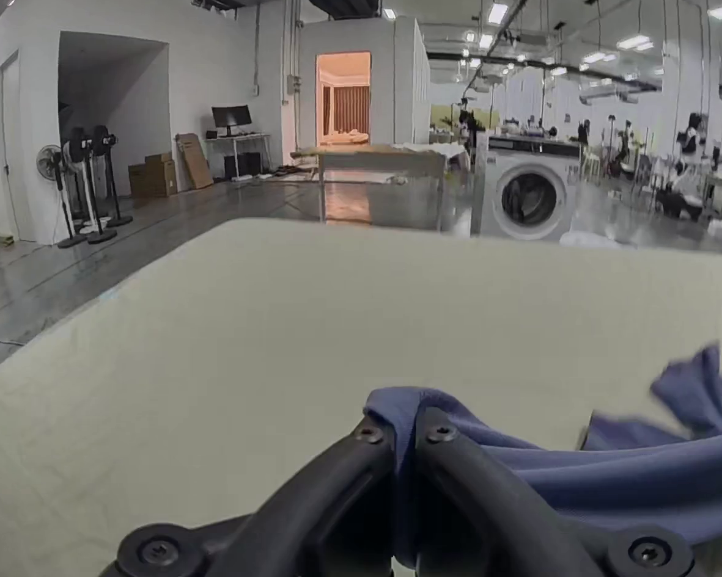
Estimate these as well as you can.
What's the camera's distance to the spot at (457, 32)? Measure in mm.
6698mm
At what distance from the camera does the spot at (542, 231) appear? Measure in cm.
193.5cm
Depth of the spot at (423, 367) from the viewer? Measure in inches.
17.8in
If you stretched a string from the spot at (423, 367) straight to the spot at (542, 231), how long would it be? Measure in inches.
73.6in
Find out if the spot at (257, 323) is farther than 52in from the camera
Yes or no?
No
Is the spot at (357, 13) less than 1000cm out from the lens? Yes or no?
Yes
